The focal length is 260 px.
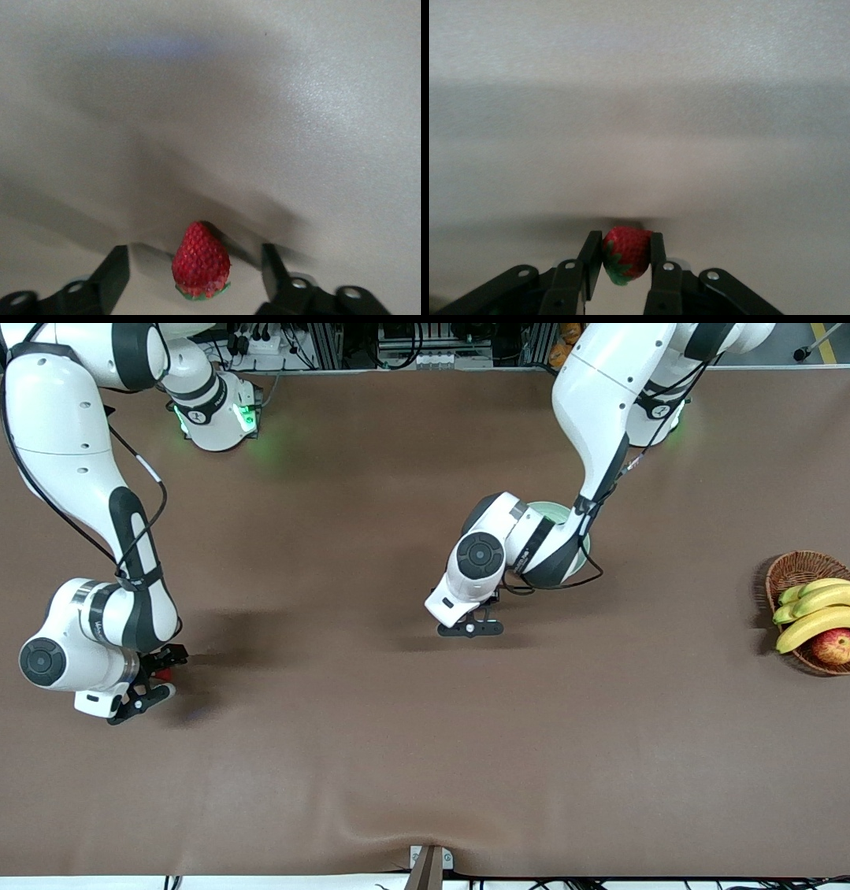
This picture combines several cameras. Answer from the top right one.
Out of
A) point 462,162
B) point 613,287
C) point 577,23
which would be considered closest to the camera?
point 577,23

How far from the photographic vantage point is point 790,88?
14.5 centimetres

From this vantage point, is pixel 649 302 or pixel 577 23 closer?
pixel 649 302

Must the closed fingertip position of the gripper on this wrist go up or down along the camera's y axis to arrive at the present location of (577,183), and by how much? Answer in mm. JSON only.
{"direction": "up", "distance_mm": 47}

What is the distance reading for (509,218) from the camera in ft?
0.552

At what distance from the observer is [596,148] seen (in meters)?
0.154

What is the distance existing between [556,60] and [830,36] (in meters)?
0.149

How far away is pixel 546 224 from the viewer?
6.68 inches

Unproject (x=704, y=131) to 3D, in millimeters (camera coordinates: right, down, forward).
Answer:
(37, -18, 152)

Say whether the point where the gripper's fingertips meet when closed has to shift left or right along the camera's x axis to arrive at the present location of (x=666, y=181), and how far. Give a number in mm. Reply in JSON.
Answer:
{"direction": "right", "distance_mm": 26}

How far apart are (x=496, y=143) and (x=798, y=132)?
0.182 metres

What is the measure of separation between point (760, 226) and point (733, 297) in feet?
0.293

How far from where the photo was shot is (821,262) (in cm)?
18.1

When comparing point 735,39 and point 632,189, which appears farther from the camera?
point 632,189

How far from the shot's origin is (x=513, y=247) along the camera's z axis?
0.574ft

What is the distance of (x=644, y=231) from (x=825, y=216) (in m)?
0.123

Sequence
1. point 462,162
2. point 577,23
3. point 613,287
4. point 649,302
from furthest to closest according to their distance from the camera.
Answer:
point 613,287 → point 462,162 → point 577,23 → point 649,302

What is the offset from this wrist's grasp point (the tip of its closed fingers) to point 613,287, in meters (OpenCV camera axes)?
(-0.010, 0.031, 0.022)

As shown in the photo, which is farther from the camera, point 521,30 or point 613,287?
point 613,287

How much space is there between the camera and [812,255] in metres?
0.180

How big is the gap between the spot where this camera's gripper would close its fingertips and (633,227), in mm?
19

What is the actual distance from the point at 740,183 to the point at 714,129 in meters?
0.041

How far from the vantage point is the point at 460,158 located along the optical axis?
0.510 feet

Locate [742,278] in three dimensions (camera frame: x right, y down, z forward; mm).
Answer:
(74, 87, 185)

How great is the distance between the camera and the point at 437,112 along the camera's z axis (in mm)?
147

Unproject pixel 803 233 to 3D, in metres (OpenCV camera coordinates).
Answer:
(0.111, 0.051, 0.174)

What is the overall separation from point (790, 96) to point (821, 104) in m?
0.020
